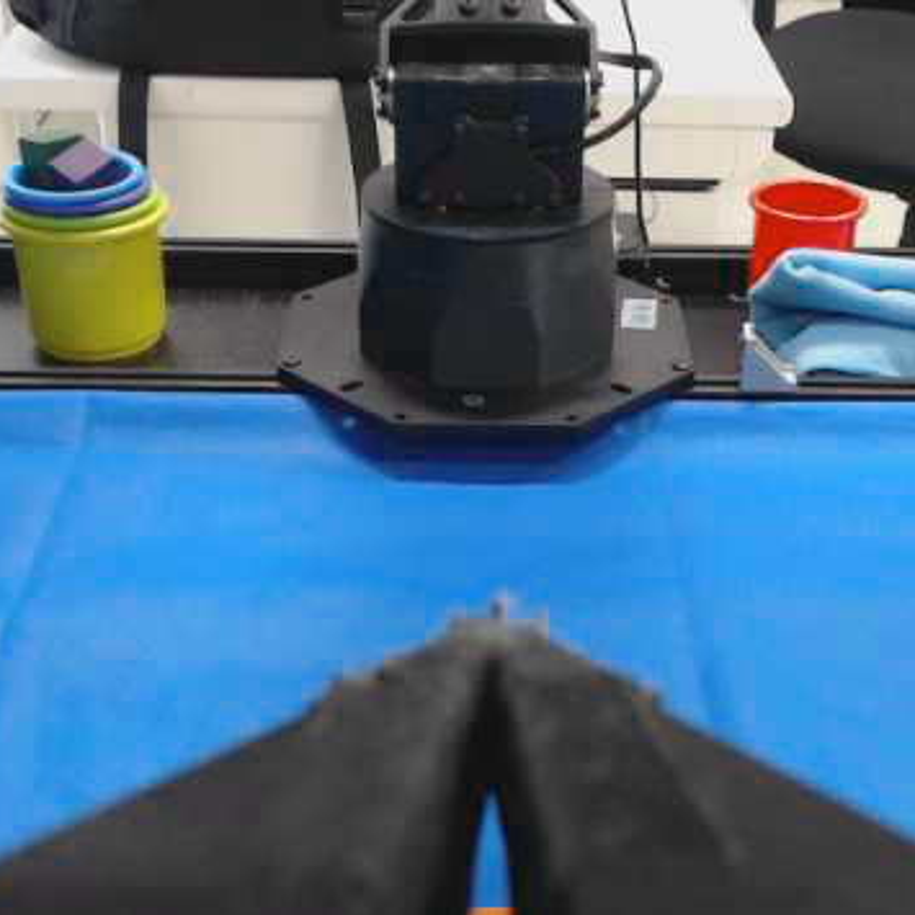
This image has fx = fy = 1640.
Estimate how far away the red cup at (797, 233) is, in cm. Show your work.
Physical size ≈ 6.0 cm
Edges: (753, 233), (857, 233)
Size in the image = 857 − 753 = 104 px
Distance from the camera = focal length × physical size / size in the image = 1640 × 6.0 / 104 = 94.6 cm
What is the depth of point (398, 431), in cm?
79.8
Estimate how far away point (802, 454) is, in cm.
80.5
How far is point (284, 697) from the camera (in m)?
0.624
